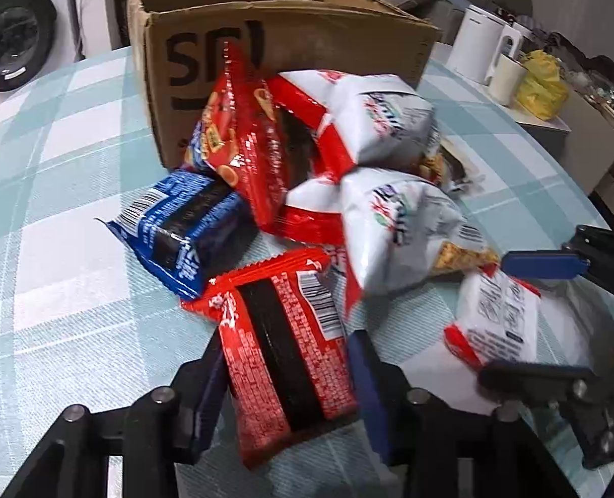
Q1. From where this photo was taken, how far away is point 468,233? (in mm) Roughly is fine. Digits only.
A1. 136

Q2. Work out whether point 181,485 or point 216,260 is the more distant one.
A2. point 216,260

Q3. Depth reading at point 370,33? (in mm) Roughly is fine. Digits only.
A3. 166

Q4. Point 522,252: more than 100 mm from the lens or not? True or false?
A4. True

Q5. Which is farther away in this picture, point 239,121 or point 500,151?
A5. point 500,151

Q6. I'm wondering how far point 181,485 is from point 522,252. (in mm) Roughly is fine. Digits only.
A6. 221

